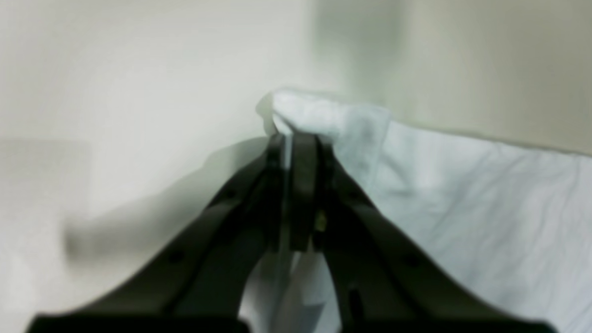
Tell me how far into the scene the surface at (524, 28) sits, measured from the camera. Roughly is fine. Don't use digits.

one hundred fifty-nine millimetres

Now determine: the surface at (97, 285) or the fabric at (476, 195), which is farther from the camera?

the fabric at (476, 195)

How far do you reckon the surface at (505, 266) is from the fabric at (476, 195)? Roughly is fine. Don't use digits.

fifty-two millimetres

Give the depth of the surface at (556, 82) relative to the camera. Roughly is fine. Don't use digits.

one hundred sixty-nine millimetres

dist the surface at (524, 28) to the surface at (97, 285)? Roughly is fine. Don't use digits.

two hundred fifty-seven millimetres

